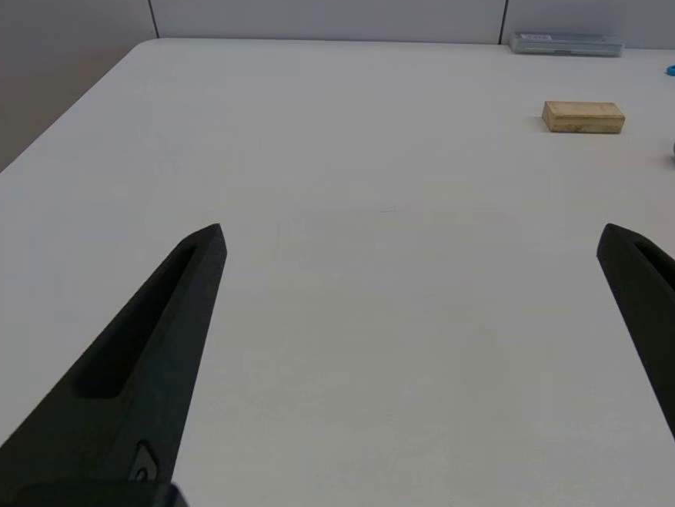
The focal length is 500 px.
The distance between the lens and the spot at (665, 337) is 87 mm.
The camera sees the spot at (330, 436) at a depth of 206 mm.
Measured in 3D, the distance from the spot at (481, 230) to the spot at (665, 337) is 224 mm.
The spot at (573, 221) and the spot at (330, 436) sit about 210 mm from each other.
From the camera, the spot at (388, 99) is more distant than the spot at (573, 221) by 154 mm.
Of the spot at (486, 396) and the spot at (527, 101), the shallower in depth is the spot at (486, 396).
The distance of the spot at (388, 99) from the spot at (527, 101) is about 130 mm.
